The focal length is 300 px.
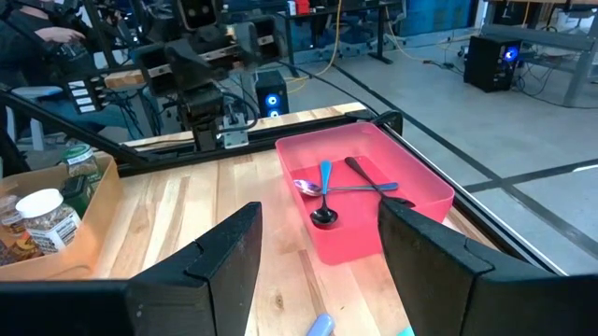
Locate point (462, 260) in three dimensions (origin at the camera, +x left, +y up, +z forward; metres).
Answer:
(-0.036, -0.021, 0.067)

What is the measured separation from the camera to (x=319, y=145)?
58.5 cm

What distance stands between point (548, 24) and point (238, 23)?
4.02 m

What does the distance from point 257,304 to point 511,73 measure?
3651 millimetres

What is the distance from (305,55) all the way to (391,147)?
439.9 centimetres

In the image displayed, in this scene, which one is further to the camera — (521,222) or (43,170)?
(521,222)

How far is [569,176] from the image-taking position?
1.82 m

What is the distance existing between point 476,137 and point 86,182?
2510 mm

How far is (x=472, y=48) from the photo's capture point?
10.605 ft

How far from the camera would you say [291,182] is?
1.590 feet

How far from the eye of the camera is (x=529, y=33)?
2.84m

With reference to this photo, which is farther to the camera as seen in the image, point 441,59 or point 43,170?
point 441,59

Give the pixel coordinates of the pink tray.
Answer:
(411, 190)

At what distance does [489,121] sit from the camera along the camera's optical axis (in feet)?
8.34

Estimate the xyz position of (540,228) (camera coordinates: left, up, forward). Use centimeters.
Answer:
(-118.3, -29.9, 148.8)

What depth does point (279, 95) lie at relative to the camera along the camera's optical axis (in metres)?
2.32

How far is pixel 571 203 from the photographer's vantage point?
161.8cm

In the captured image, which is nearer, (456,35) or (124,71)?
(124,71)
